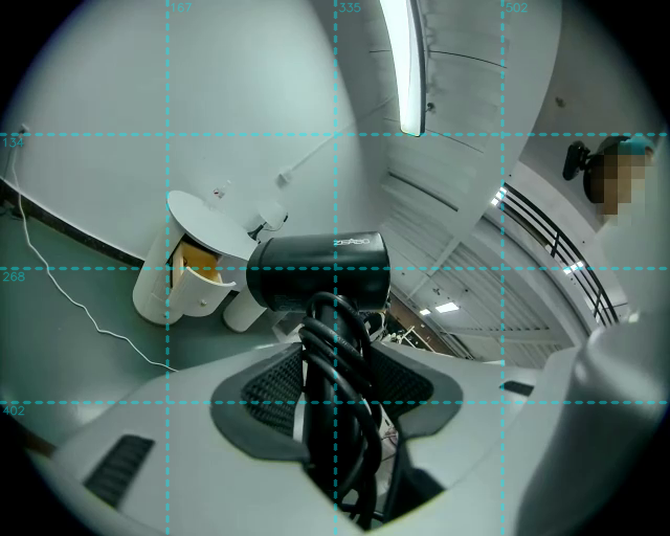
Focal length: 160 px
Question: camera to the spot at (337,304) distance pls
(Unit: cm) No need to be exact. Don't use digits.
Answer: twelve centimetres

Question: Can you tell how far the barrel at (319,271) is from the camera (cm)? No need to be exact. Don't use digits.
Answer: thirteen centimetres

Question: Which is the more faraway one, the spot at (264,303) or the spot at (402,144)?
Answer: the spot at (402,144)

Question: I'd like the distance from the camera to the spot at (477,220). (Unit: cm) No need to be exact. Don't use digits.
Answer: one hundred twenty-one centimetres

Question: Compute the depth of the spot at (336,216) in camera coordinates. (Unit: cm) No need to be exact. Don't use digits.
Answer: one hundred ninety-nine centimetres

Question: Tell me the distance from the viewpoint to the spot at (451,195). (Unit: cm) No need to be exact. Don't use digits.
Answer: one hundred forty-eight centimetres

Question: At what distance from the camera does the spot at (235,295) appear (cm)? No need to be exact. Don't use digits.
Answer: one hundred sixty-four centimetres

